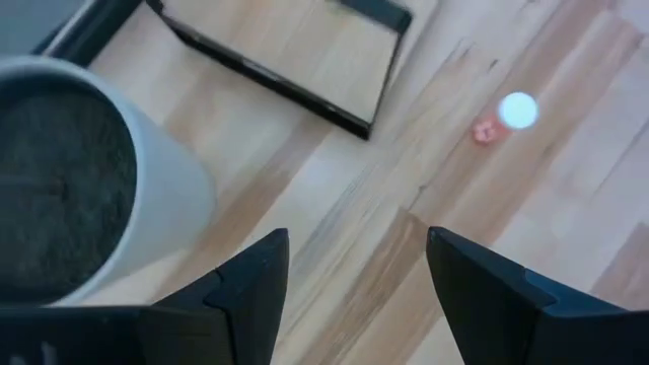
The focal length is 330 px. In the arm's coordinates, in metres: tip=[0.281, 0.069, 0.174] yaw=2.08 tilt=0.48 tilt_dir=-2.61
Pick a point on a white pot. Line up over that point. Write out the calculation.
White pot: at (174, 203)
Going straight down, the gripper lands at: (343, 235)
Error right in the image ≈ -0.104 m
Error up in the image ≈ 0.020 m
Image right, in the arm's axes = (cos(yaw), sin(yaw)) = (cos(2.08), sin(2.08)) = (-0.487, 0.873)
Image up, in the arm's axes = (-sin(yaw), cos(yaw)) = (-0.873, -0.487)
Move = error right × image right + error up × image up = -0.104 × (-0.487, 0.873) + 0.020 × (-0.873, -0.487) = (0.033, -0.101) m
New position = tip + move = (0.281, 0.069) + (0.033, -0.101) = (0.314, -0.032) m
Length of the move = √(0.033² + (-0.101)²) = 0.106 m
Lined up before moving (within 0.02 m)? 0.106 ≥ 0.02, so no
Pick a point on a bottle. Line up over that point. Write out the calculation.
Bottle: at (514, 117)
Going straight down, the gripper lands at: (343, 235)
Error right in the image ≈ 0.122 m
Error up in the image ≈ 0.083 m
Image right, in the arm's axes = (cos(yaw), sin(yaw)) = (cos(2.08), sin(2.08)) = (-0.487, 0.873)
Image up, in the arm's axes = (-sin(yaw), cos(yaw)) = (-0.873, -0.487)
Move = error right × image right + error up × image up = 0.122 × (-0.487, 0.873) + 0.083 × (-0.873, -0.487) = (-0.132, 0.066) m
New position = tip + move = (0.281, 0.069) + (-0.132, 0.066) = (0.149, 0.135) m
Length of the move = √((-0.132)² + 0.066²) = 0.148 m
Lined up before moving (within 0.02 m)? 0.148 ≥ 0.02, so no
